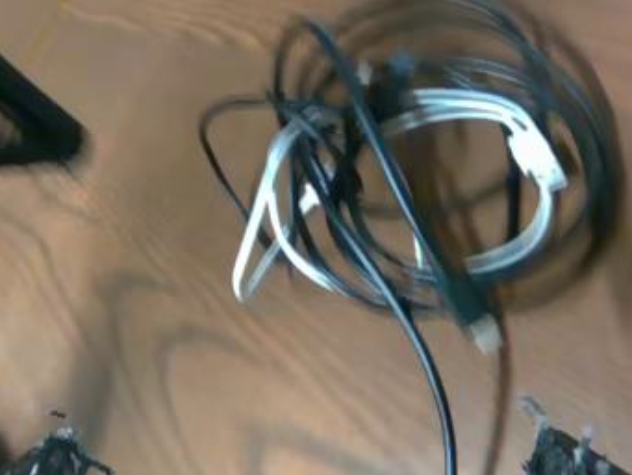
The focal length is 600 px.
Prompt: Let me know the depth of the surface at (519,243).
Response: Around 262 mm.

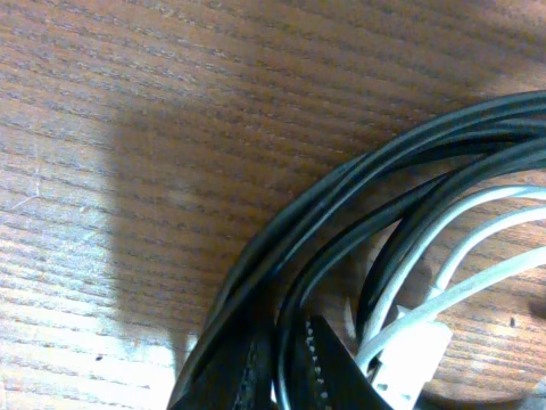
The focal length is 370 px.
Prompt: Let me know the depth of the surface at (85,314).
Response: Around 91 mm.

